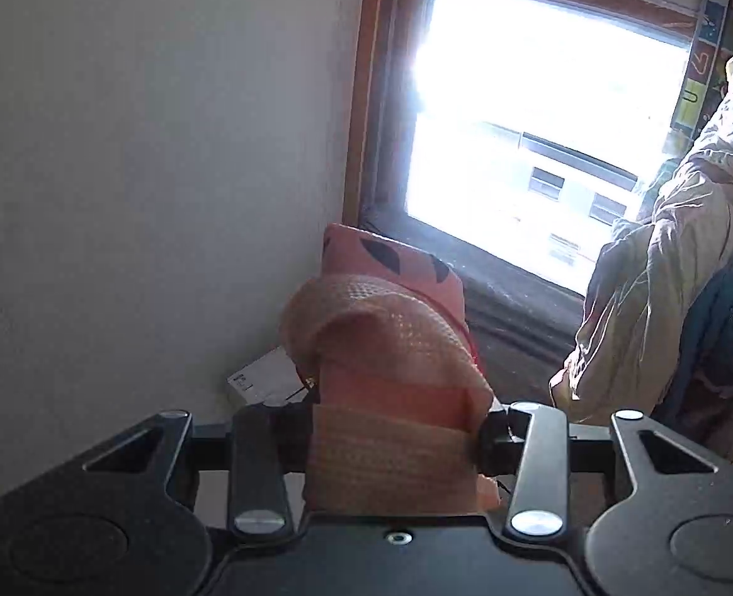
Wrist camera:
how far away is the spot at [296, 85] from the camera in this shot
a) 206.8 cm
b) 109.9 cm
a
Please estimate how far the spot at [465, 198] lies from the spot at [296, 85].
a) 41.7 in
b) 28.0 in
a
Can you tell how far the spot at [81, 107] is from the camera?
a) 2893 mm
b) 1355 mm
b
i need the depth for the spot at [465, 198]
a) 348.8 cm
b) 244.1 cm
b
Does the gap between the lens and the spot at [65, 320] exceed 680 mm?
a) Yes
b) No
a
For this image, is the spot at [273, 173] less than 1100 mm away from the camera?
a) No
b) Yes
a
